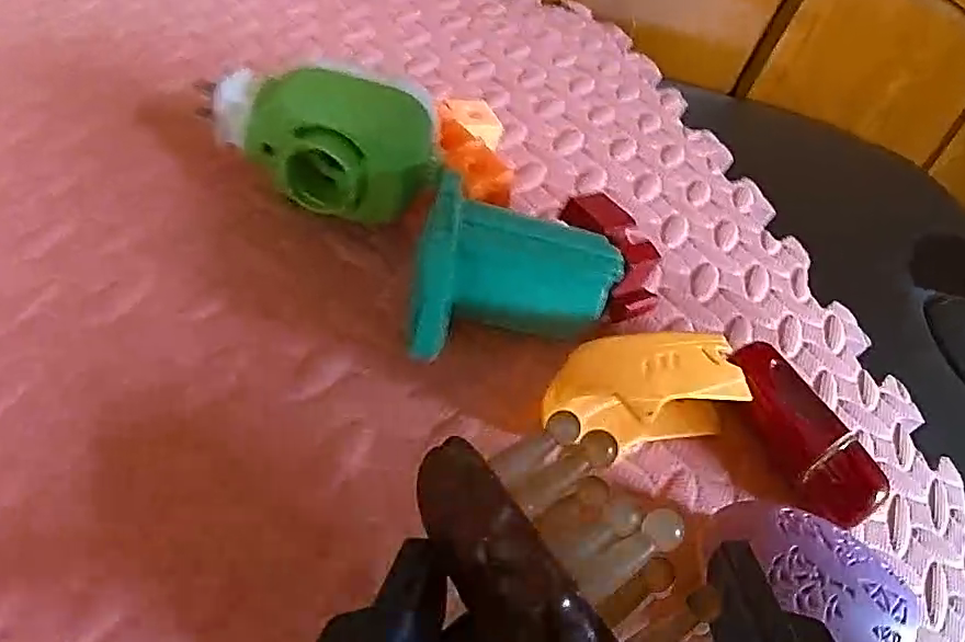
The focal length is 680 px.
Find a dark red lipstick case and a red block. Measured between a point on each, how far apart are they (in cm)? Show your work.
Dark red lipstick case: at (810, 435), depth ≈ 21.0 cm
Red block: at (642, 261), depth ≈ 21.7 cm
Gap in the image plane ≈ 7.9 cm
Depth gap = 21.7 − 21.0 = 0.7 cm
Straight-line distance = √(gap in the image plane² + depth gap²) = √(7.9² + 0.7²) = 7.9 cm
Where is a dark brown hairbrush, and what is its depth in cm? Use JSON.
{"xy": [536, 577], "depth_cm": 9.5}
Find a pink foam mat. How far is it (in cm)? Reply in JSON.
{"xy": [32, 380], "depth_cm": 14.0}
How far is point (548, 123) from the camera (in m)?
0.315
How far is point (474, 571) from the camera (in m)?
0.100
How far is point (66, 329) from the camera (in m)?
0.154
